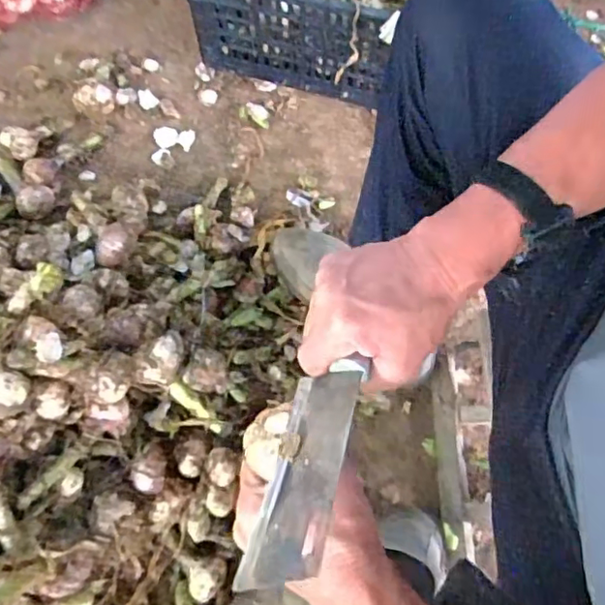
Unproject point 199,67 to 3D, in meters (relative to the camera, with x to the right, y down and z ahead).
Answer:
(-0.181, -0.415, 0.908)

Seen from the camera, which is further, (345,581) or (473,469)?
(473,469)

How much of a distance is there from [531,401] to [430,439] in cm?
36.1

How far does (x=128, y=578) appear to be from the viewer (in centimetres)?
72.1

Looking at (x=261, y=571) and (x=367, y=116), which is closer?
(x=261, y=571)

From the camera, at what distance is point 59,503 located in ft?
2.178

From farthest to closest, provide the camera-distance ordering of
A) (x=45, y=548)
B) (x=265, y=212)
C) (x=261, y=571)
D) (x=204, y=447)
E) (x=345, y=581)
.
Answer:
(x=265, y=212) > (x=204, y=447) > (x=45, y=548) > (x=345, y=581) > (x=261, y=571)

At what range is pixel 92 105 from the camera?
0.843 metres

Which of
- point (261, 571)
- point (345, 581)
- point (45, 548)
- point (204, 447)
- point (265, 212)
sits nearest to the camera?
point (261, 571)

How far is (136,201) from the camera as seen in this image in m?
0.812

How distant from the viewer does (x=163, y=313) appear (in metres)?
0.731

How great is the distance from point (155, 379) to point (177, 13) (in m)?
0.667

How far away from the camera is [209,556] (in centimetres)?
71.8

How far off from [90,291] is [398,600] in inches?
19.14

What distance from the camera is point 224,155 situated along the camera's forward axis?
0.885m

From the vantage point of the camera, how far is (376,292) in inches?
14.15

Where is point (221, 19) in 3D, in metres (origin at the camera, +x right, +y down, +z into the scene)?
(-0.127, -0.440, 0.789)

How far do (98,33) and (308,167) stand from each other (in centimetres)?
47.8

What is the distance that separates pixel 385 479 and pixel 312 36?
633 millimetres

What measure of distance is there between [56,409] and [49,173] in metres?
0.389

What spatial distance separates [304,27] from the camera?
0.764 m

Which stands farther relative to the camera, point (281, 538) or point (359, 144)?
point (359, 144)

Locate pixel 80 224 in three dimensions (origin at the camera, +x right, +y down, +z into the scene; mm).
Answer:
(-295, -110, 728)
